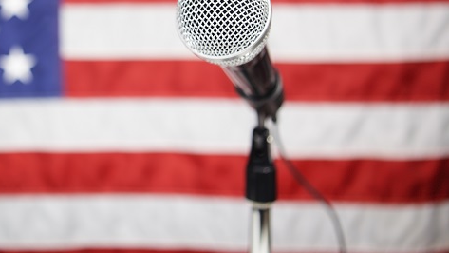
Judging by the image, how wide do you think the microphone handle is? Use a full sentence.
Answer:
Side to side, the width of the microphone handle is about 1.3 inches.
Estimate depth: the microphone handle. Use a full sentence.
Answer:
Relative to the camera, the microphone handle sits at a depth of 15.8 inches.
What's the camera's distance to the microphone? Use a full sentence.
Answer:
In camera coordinates, the microphone has a depth of 13.6 inches.
